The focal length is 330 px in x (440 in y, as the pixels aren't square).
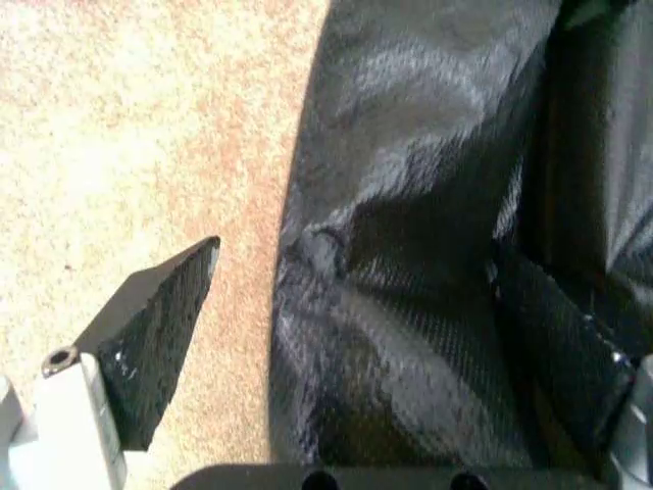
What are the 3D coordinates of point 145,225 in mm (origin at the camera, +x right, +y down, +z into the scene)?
(-180, -17, 326)

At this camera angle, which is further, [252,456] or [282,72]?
[282,72]

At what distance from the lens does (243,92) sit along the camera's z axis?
1.164 ft

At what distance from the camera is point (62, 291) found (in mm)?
311

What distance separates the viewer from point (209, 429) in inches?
11.92

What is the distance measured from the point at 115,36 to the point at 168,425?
0.31 meters

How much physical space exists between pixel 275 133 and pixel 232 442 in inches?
9.24

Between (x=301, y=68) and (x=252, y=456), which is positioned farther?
(x=301, y=68)

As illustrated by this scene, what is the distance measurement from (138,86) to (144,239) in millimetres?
126

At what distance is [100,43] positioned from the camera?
34.8 centimetres

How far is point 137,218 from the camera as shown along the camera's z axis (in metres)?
0.33

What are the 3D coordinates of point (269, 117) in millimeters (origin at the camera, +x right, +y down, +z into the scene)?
(-60, -105, 354)

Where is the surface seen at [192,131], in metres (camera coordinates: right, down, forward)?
(-0.141, -0.092, 0.344)

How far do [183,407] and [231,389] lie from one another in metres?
0.04

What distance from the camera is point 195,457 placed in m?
0.30

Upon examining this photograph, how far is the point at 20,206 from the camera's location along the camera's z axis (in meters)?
0.32

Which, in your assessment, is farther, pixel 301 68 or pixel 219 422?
pixel 301 68

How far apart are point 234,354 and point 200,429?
5.8 cm

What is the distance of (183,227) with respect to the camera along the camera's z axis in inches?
12.96

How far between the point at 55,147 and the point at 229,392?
25.8 centimetres

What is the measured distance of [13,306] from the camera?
1.001 feet
